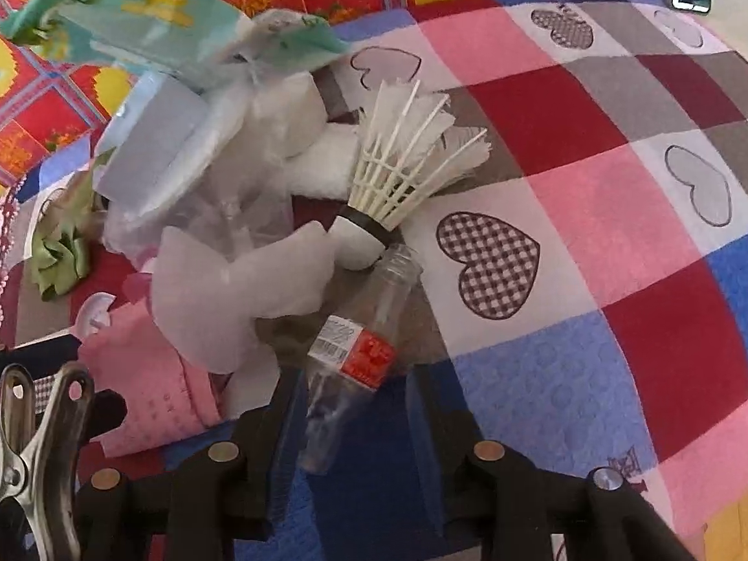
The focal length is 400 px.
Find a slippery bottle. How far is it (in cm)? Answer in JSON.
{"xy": [353, 349], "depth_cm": 14.6}
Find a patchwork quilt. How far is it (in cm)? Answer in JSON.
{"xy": [648, 290], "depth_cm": 15.5}
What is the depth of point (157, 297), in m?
0.14
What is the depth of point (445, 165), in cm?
17.0
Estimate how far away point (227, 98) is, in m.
0.18
